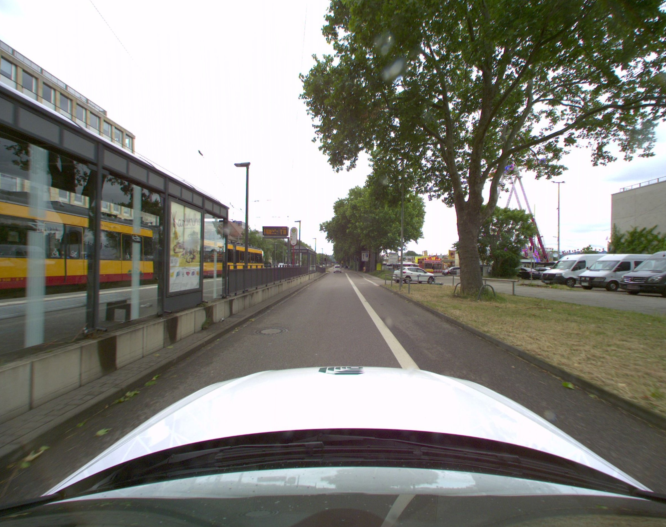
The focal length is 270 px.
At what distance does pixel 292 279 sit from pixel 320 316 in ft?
34.9

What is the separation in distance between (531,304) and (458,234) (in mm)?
4388

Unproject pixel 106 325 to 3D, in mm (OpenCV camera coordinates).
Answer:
(-3073, 823, 3717)

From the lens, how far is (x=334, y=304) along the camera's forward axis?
426 inches

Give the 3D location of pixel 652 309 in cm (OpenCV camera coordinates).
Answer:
(1061, 150, 882)

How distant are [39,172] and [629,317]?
12015 mm

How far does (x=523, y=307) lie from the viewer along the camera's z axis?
29.2 ft

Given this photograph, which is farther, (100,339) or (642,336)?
(642,336)

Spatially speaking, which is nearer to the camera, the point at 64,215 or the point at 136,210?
the point at 136,210

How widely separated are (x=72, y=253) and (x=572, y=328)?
1708cm

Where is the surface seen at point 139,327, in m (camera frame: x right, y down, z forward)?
(-2.98, 0.97, 4.22)

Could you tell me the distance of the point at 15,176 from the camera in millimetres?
4229

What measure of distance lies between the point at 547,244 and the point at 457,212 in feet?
287

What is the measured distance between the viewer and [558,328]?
5811mm

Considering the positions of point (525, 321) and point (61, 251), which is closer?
point (525, 321)

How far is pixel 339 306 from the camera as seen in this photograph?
32.6 ft

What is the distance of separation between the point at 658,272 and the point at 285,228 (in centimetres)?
2072

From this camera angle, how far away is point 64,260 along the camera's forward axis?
1096 centimetres

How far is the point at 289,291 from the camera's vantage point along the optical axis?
15.1 m

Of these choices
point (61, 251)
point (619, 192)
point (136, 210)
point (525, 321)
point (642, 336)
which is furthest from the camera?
point (619, 192)

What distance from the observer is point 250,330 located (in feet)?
21.1

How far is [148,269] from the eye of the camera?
15.8m

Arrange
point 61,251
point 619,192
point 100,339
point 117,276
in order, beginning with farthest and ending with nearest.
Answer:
point 619,192, point 117,276, point 61,251, point 100,339
